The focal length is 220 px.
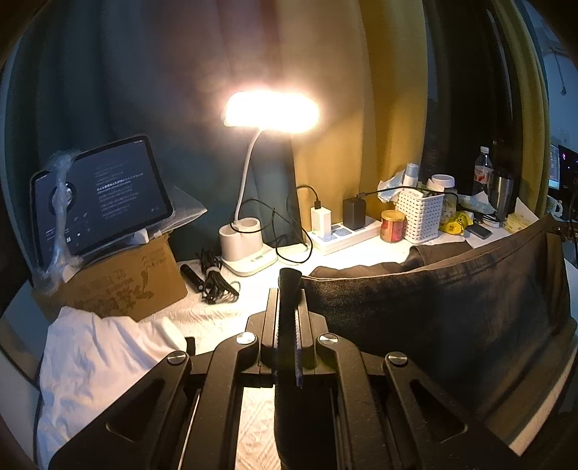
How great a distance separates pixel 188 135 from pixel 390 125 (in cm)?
42.4

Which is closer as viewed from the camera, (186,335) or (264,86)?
(186,335)

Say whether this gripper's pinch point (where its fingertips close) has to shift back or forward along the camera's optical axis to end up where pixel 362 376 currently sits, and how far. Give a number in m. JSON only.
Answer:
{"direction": "back", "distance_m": 0.074}

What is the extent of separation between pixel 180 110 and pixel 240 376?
0.387 metres

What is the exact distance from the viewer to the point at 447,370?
12.5cm

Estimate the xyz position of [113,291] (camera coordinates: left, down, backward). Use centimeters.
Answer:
(25.9, 7.7, -25.2)

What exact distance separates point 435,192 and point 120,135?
2.166 feet

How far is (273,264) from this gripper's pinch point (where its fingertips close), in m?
0.313

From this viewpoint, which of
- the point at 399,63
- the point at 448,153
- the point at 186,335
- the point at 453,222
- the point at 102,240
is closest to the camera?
the point at 102,240

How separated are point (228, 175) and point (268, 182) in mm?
84

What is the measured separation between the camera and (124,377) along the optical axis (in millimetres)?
177

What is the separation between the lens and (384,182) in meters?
0.504

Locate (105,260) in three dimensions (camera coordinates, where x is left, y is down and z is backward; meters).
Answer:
(0.251, 0.029, -0.232)

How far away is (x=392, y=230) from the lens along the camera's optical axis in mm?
462

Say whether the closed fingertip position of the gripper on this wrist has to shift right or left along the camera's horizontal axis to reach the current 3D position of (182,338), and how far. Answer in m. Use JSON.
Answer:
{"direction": "left", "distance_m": 0.137}

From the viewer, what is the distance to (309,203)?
471 millimetres

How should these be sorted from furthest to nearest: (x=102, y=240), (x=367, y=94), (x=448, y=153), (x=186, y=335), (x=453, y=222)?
(x=448, y=153)
(x=453, y=222)
(x=367, y=94)
(x=186, y=335)
(x=102, y=240)

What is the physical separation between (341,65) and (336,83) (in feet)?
0.128

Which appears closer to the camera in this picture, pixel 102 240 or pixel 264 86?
pixel 102 240

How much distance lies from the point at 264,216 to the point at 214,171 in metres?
0.150

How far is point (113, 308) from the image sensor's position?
0.838 ft

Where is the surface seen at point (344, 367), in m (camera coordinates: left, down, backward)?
(-0.018, 0.041, -0.062)

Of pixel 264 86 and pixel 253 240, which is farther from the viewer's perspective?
pixel 253 240

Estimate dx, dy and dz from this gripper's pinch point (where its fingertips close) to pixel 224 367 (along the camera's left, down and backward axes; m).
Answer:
(0.020, 0.006, 0.070)

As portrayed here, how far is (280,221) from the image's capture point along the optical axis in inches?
19.39

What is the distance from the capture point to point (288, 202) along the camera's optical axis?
474 millimetres

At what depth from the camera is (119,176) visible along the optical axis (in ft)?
0.871
